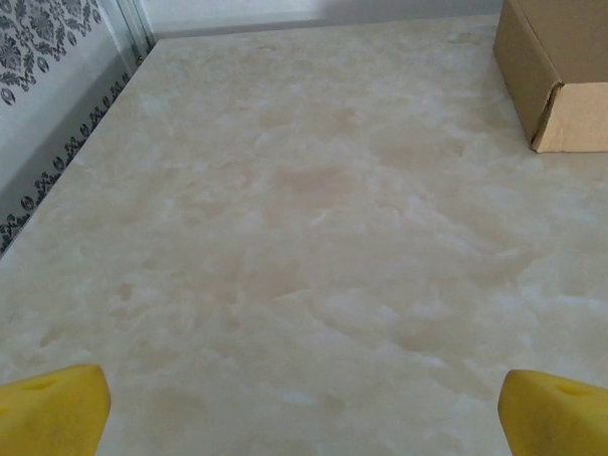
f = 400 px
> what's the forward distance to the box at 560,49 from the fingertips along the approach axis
Approximately 23.9 cm
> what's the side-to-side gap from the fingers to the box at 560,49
18.0 cm right
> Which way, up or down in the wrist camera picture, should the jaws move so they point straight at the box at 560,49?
Up
